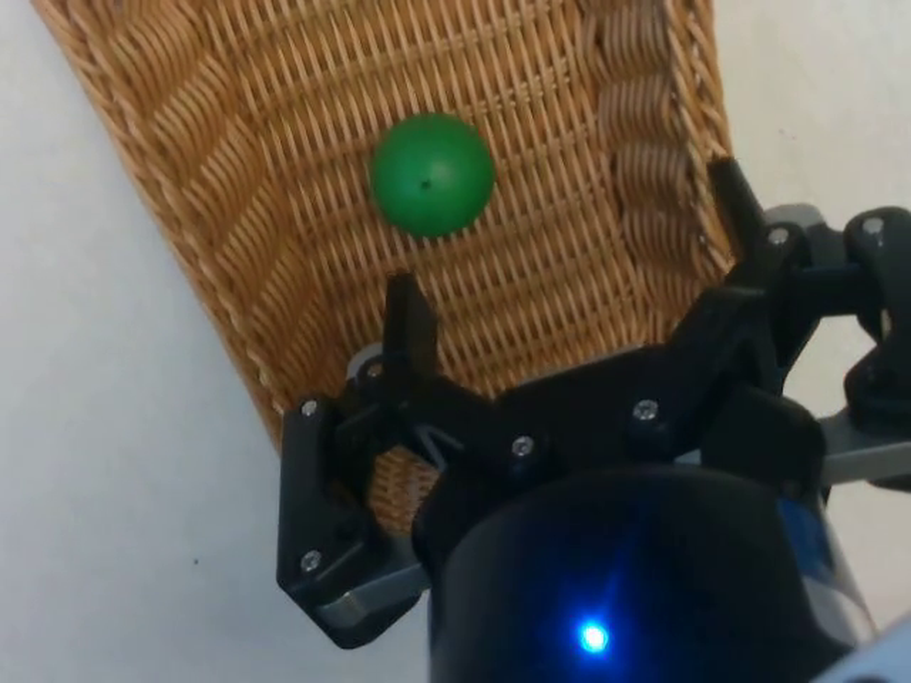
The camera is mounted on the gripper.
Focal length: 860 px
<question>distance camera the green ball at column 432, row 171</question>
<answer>Estimated at 0.309 m.</answer>
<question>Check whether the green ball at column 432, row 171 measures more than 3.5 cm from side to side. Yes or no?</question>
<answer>Yes.</answer>
